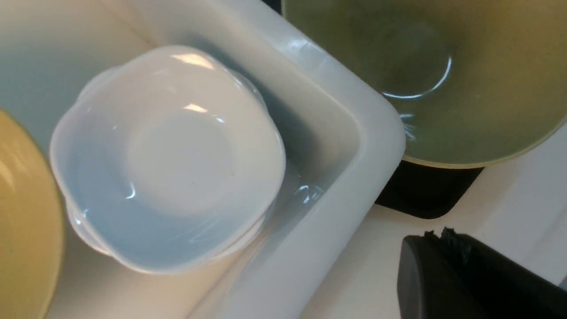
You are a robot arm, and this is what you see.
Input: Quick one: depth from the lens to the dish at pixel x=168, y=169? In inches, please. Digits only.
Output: 10.3
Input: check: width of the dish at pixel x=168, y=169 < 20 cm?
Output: Yes
